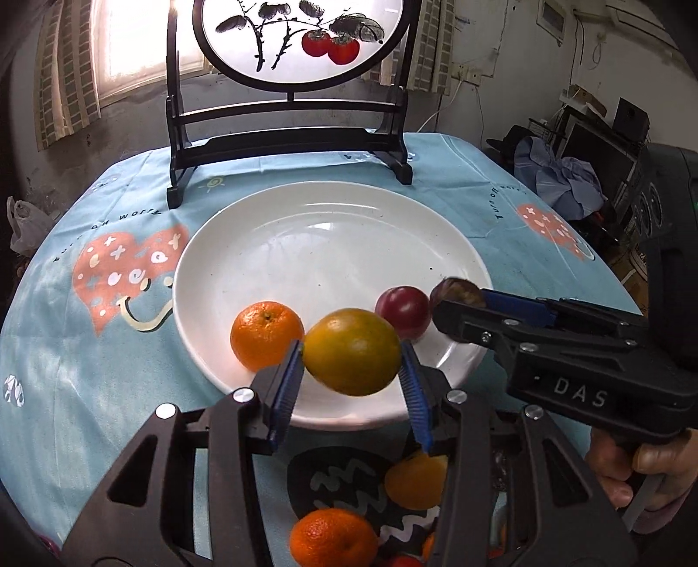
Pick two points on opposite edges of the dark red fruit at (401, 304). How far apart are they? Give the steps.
Actual span ≈ 3.7 cm
Edge pixels: (387, 290), (426, 329)
Apparent span = √((426 - 387)² + (329 - 290)²) = 55 px
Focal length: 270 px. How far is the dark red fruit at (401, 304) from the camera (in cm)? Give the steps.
Distance from the camera = focal length × actual span / apparent span = 270 × 3.7 / 55 = 18.2 cm
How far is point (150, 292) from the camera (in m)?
0.190
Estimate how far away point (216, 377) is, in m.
0.125
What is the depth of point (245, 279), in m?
0.215
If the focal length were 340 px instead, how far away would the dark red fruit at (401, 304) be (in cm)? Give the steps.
Distance from the camera = focal length × actual span / apparent span = 340 × 3.7 / 55 = 22.9 cm
